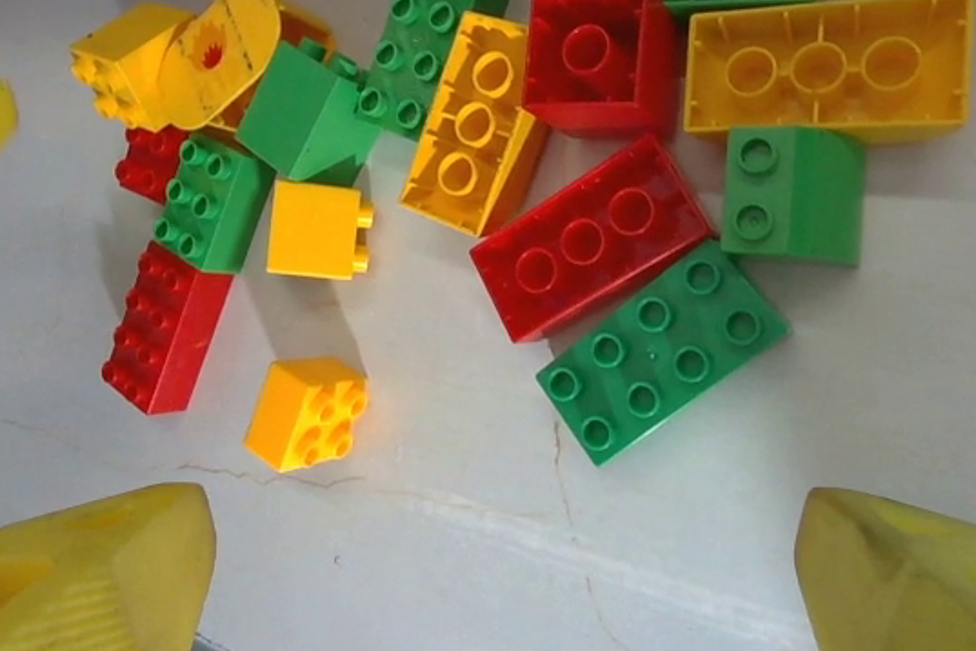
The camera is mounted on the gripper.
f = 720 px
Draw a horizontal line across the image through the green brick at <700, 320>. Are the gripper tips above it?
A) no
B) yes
A
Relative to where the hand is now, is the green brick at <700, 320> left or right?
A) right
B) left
A
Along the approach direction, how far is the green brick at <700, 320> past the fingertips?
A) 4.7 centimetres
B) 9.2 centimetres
B
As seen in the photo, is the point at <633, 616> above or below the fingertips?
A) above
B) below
B
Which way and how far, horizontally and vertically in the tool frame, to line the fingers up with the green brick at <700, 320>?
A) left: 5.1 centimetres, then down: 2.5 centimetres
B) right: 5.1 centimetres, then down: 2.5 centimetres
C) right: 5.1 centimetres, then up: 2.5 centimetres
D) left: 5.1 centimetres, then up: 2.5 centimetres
B
